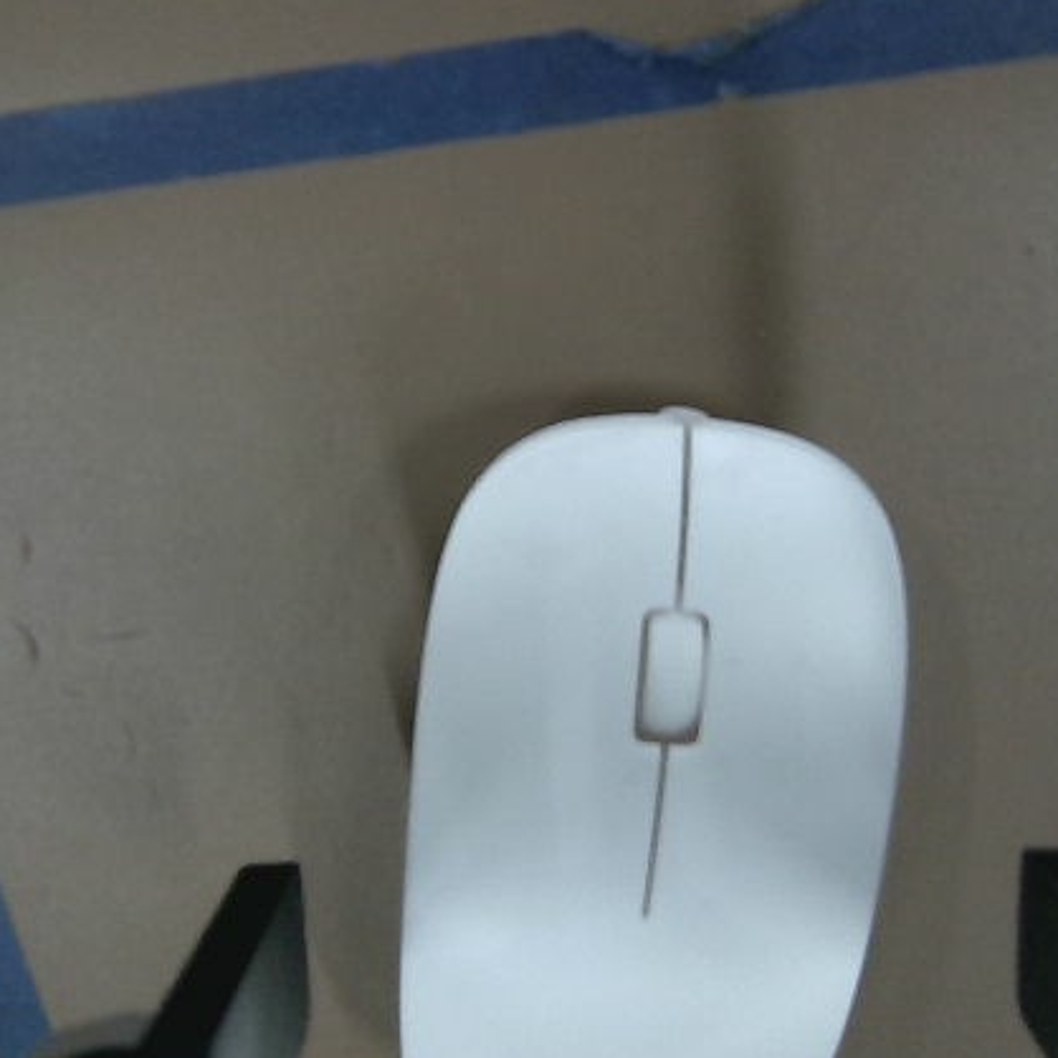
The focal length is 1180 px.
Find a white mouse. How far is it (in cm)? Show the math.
Position in the image: (659, 712)
Endpoints: (415, 729), (897, 759)
Apparent span = sqrt((897 - 415)**2 + (759 - 729)**2) = 483 px
Actual span ~ 5.8 cm
Distance = focal length * actual span / apparent span = 1180 * 5.8 / 483 = 14.2 cm
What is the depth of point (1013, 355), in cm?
14.4
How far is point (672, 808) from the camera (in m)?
0.140
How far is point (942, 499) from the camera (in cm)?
15.0
